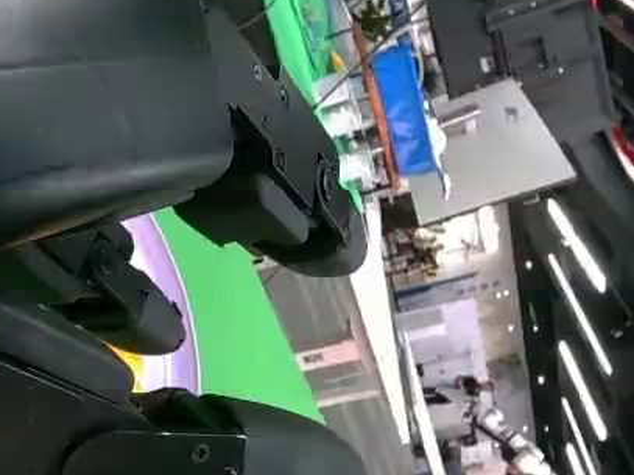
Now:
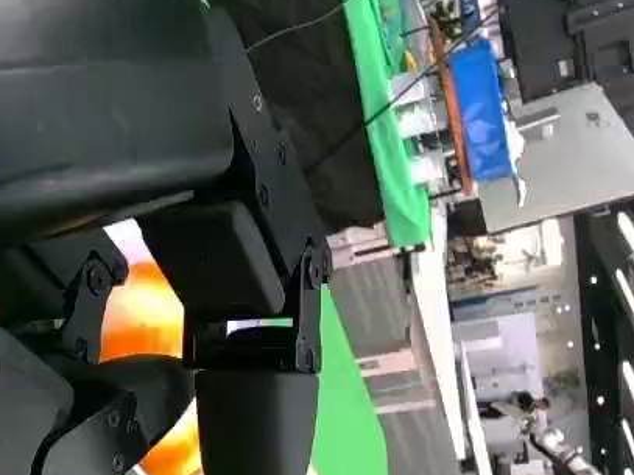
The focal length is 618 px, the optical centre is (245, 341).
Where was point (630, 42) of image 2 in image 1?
[543, 40]
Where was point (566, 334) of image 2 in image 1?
[506, 318]
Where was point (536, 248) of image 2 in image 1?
[474, 236]
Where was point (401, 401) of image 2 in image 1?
[344, 392]
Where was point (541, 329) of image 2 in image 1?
[482, 314]
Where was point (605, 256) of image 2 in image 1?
[537, 242]
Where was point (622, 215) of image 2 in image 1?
[551, 202]
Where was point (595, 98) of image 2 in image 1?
[513, 94]
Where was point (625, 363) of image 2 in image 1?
[561, 343]
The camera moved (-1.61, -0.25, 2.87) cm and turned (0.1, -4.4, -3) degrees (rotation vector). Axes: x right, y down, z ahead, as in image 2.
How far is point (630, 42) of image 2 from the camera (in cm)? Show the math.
In image 1: (543, 40)
Lens distortion: too large to triangulate
Estimated depth ≈ 207.6 cm
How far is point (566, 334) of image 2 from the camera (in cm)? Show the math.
In image 1: (506, 318)
Lens distortion: small
With the camera's turn undone = (506, 318) rotated by (-0.1, 4.4, 3) degrees = (565, 334)
Disparity in x = 565 - 566 = -1 px, too small to triangulate
Estimated depth ≈ 470.1 cm
